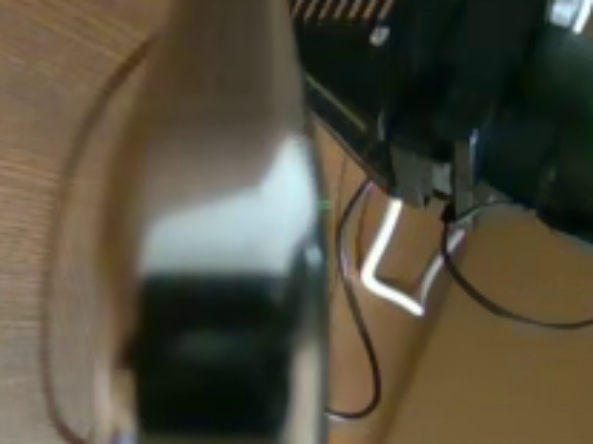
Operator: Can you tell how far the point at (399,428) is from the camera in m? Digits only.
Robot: 0.938
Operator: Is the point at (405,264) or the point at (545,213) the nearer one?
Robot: point at (545,213)
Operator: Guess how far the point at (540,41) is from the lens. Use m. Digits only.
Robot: 0.299
